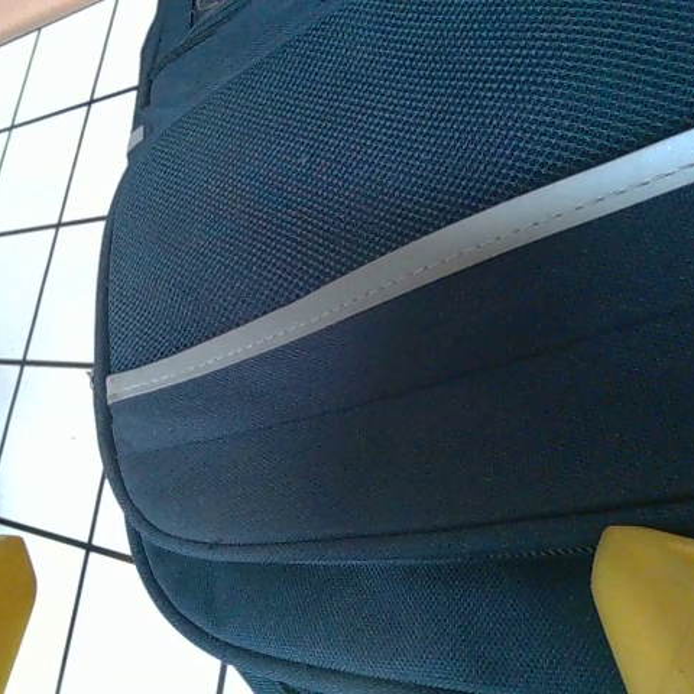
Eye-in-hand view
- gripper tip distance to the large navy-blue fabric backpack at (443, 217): 8 cm
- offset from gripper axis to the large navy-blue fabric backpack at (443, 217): right by 3 cm; up by 4 cm
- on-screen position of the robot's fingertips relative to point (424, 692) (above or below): above
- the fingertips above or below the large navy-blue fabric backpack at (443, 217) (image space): below
